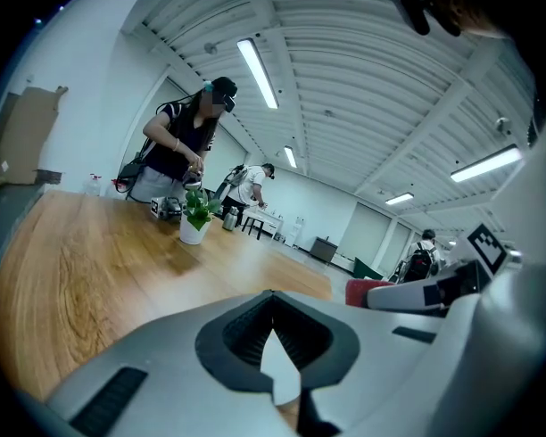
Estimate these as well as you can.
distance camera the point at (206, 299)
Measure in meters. 0.24
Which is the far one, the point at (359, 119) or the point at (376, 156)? point at (376, 156)
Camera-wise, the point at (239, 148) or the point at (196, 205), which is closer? point at (196, 205)
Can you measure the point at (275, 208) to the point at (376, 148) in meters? 3.65
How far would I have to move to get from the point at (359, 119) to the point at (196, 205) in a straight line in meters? 2.65
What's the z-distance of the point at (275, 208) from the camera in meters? 5.02
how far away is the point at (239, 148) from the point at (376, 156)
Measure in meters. 3.88
